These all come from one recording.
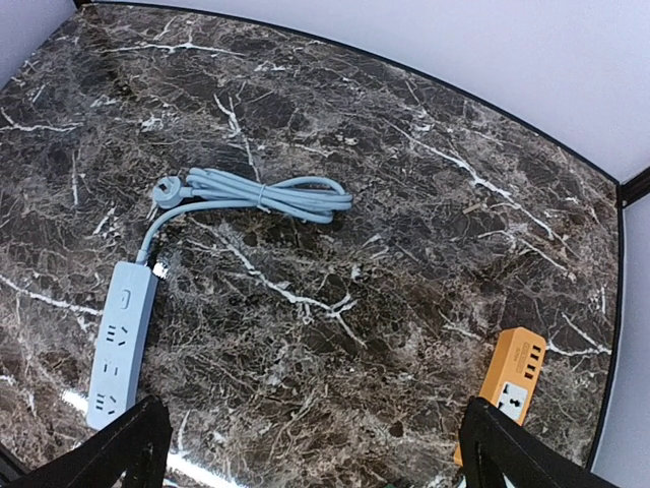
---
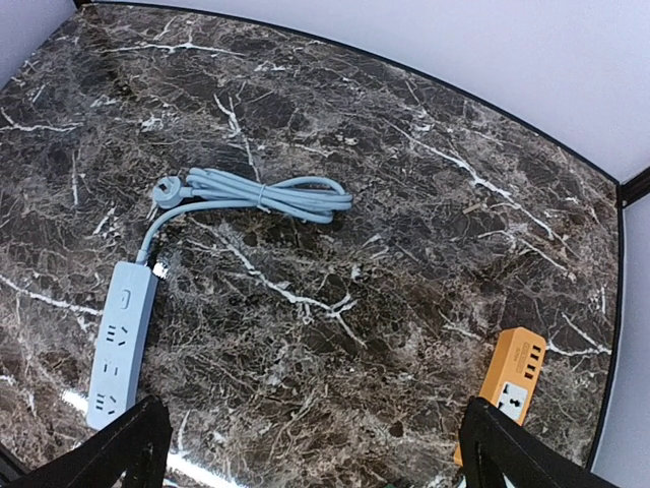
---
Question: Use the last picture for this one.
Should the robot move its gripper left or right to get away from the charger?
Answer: right

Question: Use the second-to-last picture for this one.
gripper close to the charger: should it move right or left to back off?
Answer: right

